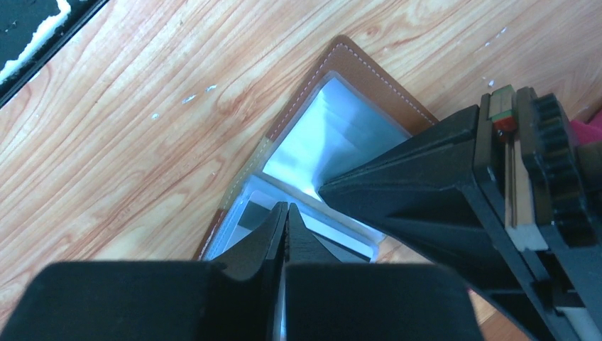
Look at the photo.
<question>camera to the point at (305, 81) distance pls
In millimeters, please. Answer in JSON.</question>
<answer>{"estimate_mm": 141}</answer>
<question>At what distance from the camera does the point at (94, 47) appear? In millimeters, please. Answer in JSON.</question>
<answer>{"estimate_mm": 117}</answer>
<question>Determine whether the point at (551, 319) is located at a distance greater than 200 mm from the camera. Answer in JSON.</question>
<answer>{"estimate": false}</answer>
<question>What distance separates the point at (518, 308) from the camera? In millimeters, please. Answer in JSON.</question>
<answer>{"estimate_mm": 123}</answer>
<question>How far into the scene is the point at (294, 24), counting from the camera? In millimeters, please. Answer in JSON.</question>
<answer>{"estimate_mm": 129}</answer>
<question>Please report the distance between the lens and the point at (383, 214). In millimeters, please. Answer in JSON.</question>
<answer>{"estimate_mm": 143}</answer>
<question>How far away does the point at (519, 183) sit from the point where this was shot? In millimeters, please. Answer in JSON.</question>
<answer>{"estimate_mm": 85}</answer>
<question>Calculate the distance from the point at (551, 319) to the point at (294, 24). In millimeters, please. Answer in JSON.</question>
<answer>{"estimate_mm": 142}</answer>
